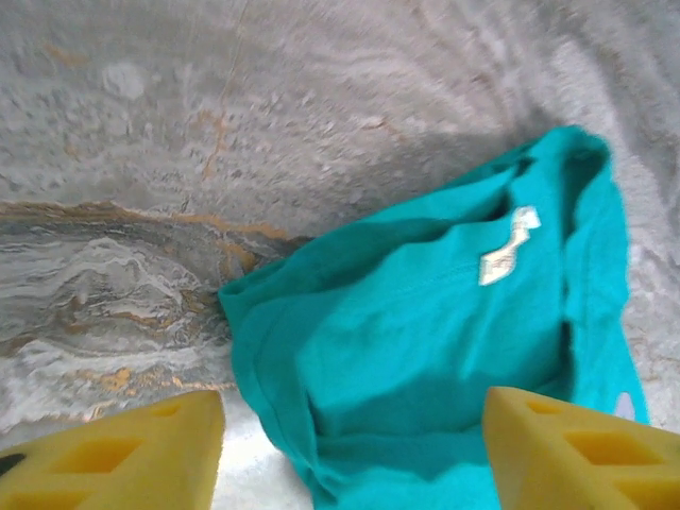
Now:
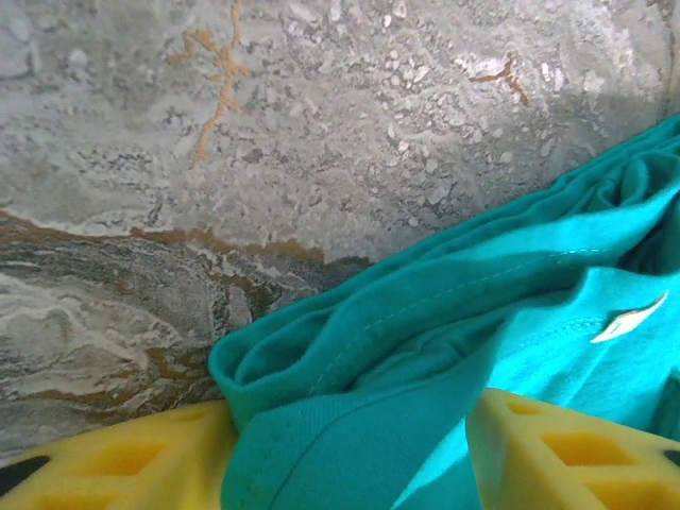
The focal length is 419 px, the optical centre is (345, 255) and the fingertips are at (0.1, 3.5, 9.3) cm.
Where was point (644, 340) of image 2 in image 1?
[531, 290]
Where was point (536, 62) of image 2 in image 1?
[403, 116]
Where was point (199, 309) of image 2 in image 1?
[211, 266]
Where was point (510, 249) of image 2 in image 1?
[399, 215]
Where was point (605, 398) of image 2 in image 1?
[512, 336]
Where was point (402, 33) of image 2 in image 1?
[314, 105]
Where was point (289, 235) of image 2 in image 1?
[261, 220]
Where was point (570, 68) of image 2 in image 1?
[428, 118]
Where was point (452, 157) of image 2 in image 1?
[359, 174]
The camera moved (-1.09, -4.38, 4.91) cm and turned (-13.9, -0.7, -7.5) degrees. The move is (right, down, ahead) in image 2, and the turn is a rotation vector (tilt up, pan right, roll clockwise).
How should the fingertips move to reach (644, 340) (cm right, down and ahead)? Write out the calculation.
Same point in image 1: (531, 290)
Lens distortion: small
With the camera's turn undone = (531, 290) rotated by (13.9, 0.7, 7.5) degrees = (538, 213)
Parallax in y = 213 - 340 = -127 px
Pixels from centre = 213 - 255 = -42 px
Depth = (focal length * move down - pixels from centre * move ahead) / parallax = (419 * (-4.38) - (-42) * 4.91) / (-127) = (-1835.22 - (-206.22)) / (-127) = -1629 / (-127) = 12.8 cm
Right of the camera: about 9.3 cm
Down from the camera: about 2.6 cm
From the fingertips = (right, down, depth) - fingertips = (9.3, 2.6, 12.8) - (0.1, 3.5, 9.3) = (9.2, -0.9, 3.5) cm
Between the fingers? no
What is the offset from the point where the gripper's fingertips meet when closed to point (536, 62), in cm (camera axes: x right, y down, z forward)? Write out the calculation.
Same point in image 1: (403, 116)
Lens distortion: small
With the camera's turn undone = (403, 116) rotated by (13.9, 0.7, 7.5) degrees = (443, 1)
Parallax in x = 443 - 536 = -93 px
Pixels from centre = 443 - 345 = 98 px
Depth = (focal length * move right - pixels from centre * move ahead) / parallax = (419 * (-1.09) - 98 * 4.91) / (-93) = (-456.71 - 481.18) / (-93) = -937.89 / (-93) = 10.1 cm
Right of the camera = (x - centre x) * depth / focal length = (536 - 345) * 10.1 / 419 = 4.6 cm
Down from the camera = (y - centre y) * depth / focal length = (62 - 255) * 10.1 / 419 = -4.7 cm
From the fingertips = (right, down, depth) - fingertips = (4.6, -4.7, 10.1) - (0.1, 3.5, 9.3) = (4.5, -8.2, 0.8) cm
Between the fingers? no
